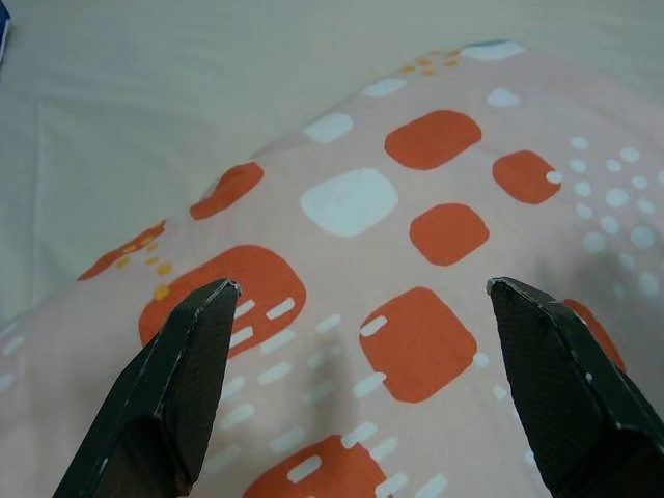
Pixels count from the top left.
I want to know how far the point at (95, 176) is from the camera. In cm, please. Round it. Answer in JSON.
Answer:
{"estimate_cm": 48}
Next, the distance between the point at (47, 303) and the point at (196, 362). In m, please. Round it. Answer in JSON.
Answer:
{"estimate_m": 0.25}
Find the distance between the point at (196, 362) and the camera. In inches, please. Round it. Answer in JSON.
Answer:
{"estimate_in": 3}
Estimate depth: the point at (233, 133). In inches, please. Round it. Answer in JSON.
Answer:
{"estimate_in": 20}
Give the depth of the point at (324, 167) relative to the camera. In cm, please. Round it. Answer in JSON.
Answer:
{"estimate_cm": 28}
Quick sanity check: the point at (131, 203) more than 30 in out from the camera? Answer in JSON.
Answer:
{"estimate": false}
